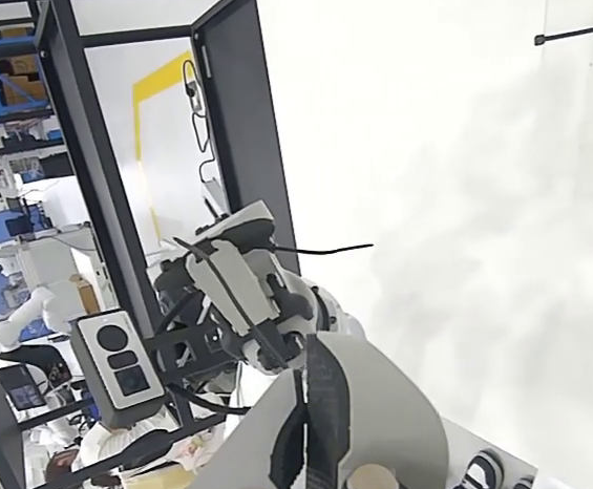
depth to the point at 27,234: 4.436 m
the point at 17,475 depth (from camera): 0.861 m
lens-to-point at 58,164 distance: 4.384 m
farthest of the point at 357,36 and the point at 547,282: the point at 357,36
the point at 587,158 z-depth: 0.310 m
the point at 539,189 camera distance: 0.344 m
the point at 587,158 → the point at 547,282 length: 0.090 m
